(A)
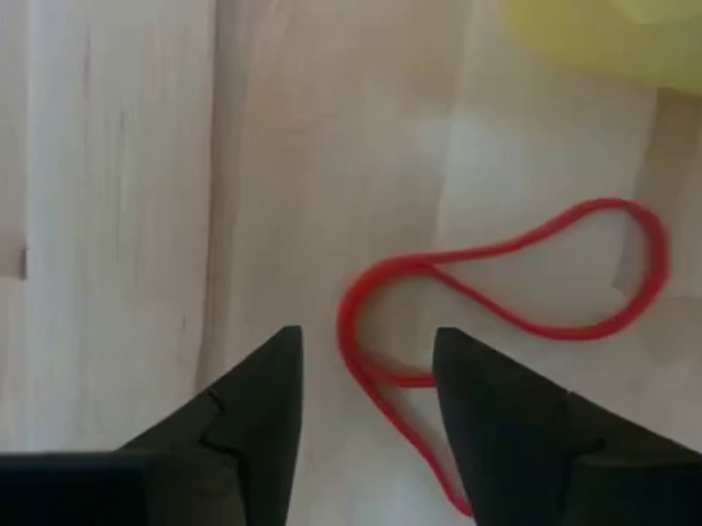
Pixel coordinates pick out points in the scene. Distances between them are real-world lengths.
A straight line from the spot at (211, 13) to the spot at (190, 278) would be fifty-five millimetres long.
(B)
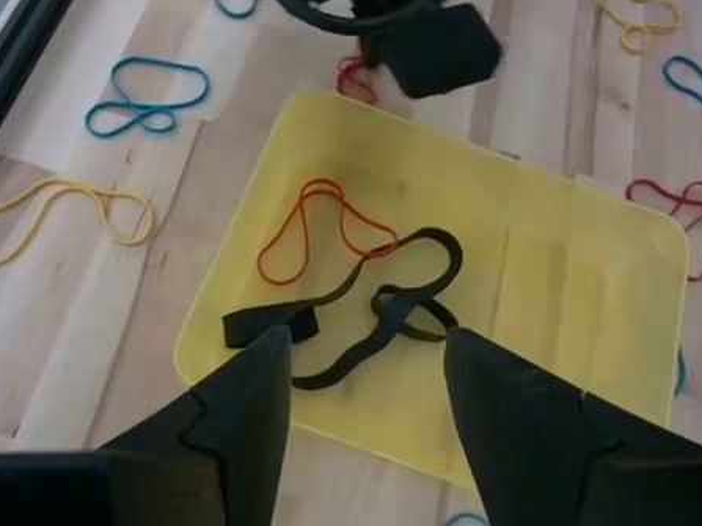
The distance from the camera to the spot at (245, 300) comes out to three hundred twenty millimetres.
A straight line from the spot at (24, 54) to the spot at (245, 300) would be two hundred thirty-three millimetres long.
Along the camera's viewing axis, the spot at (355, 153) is three hundred fifty-six millimetres out.
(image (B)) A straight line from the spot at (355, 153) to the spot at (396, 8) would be ninety-six millimetres long.
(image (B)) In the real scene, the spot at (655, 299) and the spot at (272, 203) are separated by two hundred forty-nine millimetres, point to point.
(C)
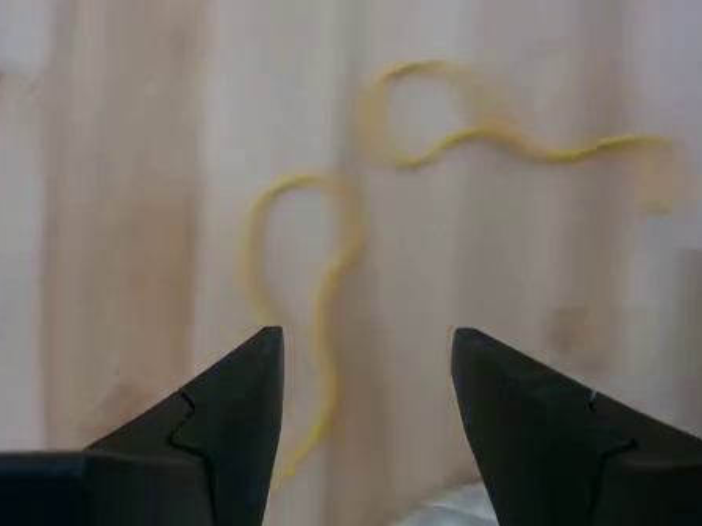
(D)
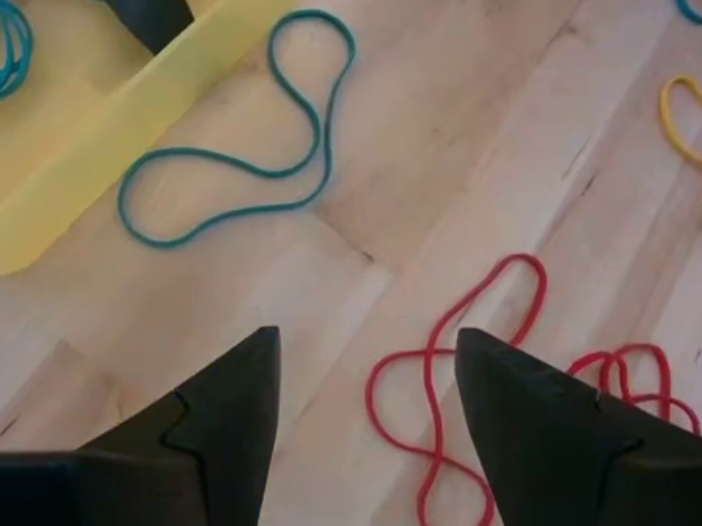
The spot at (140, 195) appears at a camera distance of one hundred eighty-five millimetres.
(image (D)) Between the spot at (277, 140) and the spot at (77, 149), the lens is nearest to the spot at (77, 149).
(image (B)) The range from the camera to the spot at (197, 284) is three hundred twenty millimetres.
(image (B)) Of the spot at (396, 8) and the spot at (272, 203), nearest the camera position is the spot at (396, 8).
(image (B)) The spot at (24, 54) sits three hundred thirty-seven millimetres from the camera.
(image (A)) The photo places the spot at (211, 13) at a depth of ninety-nine millimetres.
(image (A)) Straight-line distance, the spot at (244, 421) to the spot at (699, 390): one hundred nineteen millimetres.
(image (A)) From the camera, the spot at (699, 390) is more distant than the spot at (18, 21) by thirty-three millimetres.
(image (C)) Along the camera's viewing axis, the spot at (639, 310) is two hundred twenty-two millimetres out.
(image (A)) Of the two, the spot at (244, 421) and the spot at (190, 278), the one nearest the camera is the spot at (244, 421).
